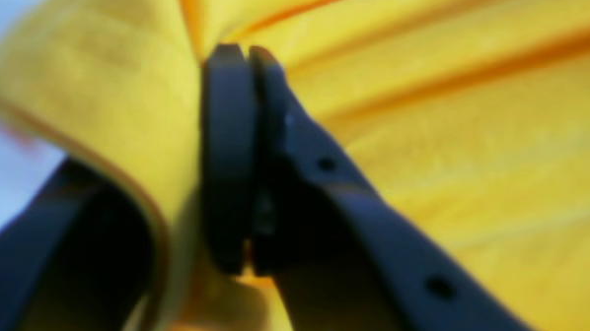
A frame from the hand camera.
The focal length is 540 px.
- What is the depth value of the point at 378,257? Answer in centimetres. Leave out the unit.
= 7.0
- Distance from camera to the point at 430,308: does it exceed 8.2 centimeters?
= Nope
- Determine the distance from the point at 408,323 to the point at 412,269. Answer in centimetres. Leave out the unit.
= 0.9
